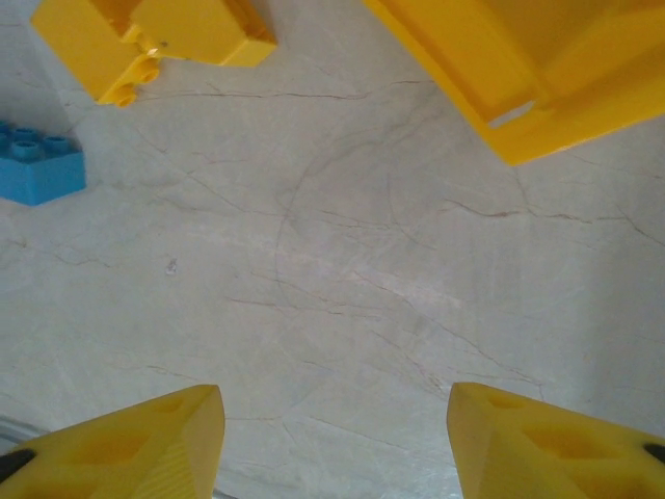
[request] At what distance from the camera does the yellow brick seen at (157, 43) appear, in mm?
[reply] Roughly 135mm.
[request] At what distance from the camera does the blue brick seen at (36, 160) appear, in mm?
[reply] Roughly 171mm.
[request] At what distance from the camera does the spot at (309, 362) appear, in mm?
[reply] Roughly 216mm.
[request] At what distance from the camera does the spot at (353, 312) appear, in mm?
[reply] Roughly 199mm.
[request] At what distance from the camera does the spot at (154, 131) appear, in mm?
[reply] Roughly 182mm.
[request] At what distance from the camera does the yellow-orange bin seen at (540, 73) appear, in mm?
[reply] Roughly 107mm.
